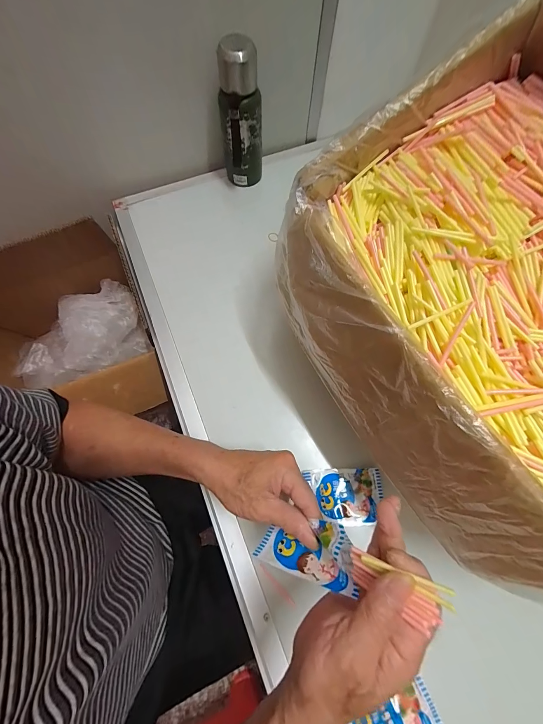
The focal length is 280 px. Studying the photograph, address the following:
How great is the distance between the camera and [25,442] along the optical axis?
238 millimetres

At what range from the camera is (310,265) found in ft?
0.852

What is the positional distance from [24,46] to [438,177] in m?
0.324

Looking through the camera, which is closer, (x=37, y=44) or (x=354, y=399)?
(x=37, y=44)

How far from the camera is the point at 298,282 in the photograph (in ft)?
0.913

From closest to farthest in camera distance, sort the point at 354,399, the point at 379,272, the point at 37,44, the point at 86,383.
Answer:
the point at 37,44
the point at 379,272
the point at 354,399
the point at 86,383

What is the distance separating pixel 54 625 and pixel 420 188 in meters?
0.450

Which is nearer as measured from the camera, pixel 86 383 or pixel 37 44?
pixel 37 44

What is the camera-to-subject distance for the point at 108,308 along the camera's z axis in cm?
66.0

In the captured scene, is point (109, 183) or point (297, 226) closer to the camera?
point (297, 226)

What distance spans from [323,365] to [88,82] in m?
0.299

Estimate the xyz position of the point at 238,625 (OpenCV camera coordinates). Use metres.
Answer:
(-0.050, 0.391, 0.433)

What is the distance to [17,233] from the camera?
0.490 meters

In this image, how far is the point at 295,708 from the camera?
209mm

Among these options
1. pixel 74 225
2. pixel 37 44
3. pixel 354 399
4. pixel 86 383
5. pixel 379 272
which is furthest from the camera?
pixel 86 383

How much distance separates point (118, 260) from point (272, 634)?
0.724 m

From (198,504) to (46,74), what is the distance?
0.547 metres

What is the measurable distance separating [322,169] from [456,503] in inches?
12.40

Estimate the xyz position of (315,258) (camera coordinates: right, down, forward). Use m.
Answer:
(0.040, -0.096, 0.260)

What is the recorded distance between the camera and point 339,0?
464mm

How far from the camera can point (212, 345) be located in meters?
0.620

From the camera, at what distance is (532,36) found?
254 millimetres

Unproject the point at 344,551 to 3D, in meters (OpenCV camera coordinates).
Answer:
(0.066, 0.171, 0.264)
